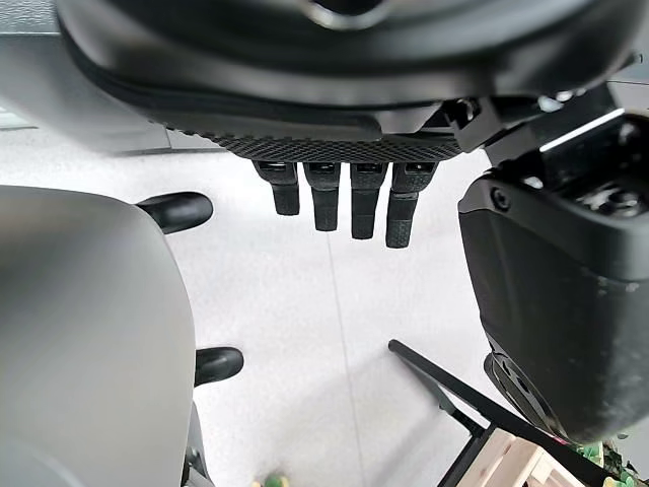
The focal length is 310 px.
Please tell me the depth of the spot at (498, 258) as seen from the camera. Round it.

I'd estimate 7 cm.

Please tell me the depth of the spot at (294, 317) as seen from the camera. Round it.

I'd estimate 66 cm.

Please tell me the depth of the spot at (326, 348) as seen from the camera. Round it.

I'd estimate 70 cm.

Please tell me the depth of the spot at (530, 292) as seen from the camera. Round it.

I'd estimate 7 cm.

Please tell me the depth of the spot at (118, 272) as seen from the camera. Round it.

I'd estimate 16 cm.

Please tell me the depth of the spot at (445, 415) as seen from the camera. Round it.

I'd estimate 89 cm.

